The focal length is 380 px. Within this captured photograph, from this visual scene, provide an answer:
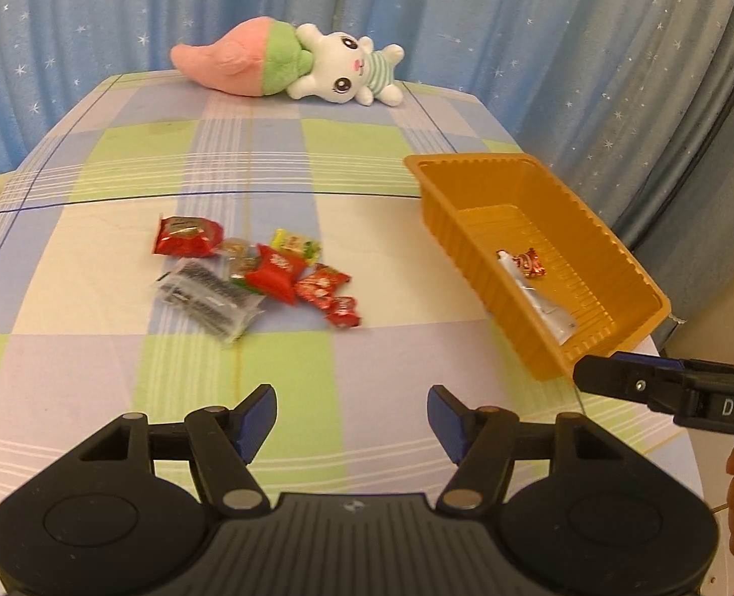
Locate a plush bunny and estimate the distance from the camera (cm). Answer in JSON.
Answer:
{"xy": [288, 66], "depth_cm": 46.5}

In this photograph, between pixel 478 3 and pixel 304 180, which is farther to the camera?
pixel 478 3

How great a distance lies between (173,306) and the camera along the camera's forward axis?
0.28 meters

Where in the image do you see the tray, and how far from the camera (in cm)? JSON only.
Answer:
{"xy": [614, 254], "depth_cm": 36.0}

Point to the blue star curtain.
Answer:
(86,27)

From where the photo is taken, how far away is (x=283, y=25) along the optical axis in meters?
0.46

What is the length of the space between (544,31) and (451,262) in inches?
30.85

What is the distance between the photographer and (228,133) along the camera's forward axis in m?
0.44

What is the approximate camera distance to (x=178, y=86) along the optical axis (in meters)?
0.52

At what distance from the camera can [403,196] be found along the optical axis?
1.387 ft

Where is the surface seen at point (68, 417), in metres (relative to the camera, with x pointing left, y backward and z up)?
(0.216, -0.199, -0.087)

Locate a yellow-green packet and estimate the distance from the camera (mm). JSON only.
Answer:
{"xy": [296, 244], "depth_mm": 328}

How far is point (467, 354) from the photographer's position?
30.6 cm

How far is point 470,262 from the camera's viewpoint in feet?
1.10

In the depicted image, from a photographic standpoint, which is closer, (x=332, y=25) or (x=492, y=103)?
(x=332, y=25)

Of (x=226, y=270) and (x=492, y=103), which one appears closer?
(x=226, y=270)

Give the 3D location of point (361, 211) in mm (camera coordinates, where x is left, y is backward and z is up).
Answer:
(6, -390, 91)

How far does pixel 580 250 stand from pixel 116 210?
0.52 meters

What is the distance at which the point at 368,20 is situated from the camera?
637 millimetres

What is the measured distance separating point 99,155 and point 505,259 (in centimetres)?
50.8

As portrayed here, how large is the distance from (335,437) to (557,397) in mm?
198

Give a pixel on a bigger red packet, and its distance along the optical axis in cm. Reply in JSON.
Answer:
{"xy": [276, 274], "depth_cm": 28.1}
